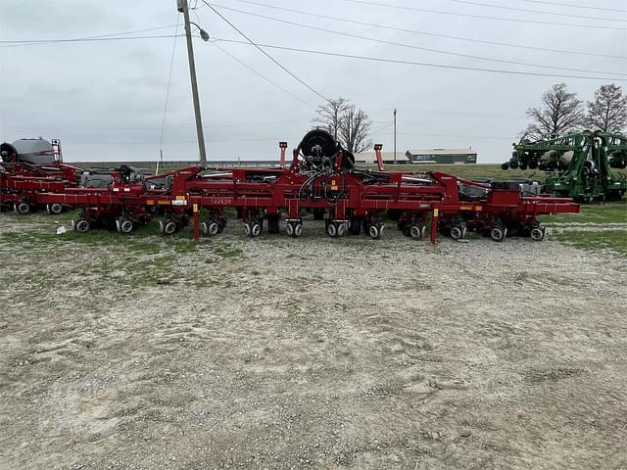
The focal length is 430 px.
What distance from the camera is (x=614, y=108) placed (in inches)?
1804

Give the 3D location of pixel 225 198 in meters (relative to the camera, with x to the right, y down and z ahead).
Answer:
(-1.91, -0.80, 9.30)

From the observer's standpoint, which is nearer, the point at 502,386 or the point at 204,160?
the point at 502,386

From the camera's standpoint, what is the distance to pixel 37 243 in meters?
8.73

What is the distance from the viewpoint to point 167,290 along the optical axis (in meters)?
5.76

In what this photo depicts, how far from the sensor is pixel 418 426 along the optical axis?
2902mm

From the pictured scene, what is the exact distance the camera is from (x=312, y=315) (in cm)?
488

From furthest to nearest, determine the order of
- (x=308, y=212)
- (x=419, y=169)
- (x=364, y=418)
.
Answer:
(x=419, y=169) → (x=308, y=212) → (x=364, y=418)

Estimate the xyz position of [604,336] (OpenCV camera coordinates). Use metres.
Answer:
(3.02, 1.05, 4.42)

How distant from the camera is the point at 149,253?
26.1ft

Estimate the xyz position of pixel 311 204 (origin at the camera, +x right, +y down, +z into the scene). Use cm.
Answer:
(-5, -68, 934)

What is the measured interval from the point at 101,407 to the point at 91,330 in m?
1.55

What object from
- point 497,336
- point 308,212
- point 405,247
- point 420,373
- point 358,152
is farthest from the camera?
point 358,152

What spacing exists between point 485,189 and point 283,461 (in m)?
9.05

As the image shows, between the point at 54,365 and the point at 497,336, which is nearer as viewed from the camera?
the point at 54,365

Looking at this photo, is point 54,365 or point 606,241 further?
point 606,241

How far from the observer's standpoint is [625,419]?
299 centimetres

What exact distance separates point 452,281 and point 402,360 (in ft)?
9.55

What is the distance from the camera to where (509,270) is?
279 inches

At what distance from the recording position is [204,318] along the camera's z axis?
188 inches

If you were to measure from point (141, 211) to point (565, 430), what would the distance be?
951cm

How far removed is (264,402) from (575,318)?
12.5ft

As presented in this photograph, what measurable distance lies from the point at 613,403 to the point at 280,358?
2.62 m
